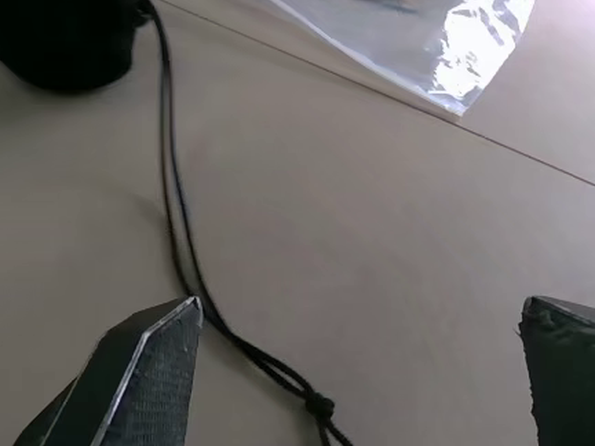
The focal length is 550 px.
pixel (504, 113) distance from lens: 32.1 cm
depth of the knot at pixel (316, 408): 16.6 cm
pixel (68, 94) camera range: 26.7 cm
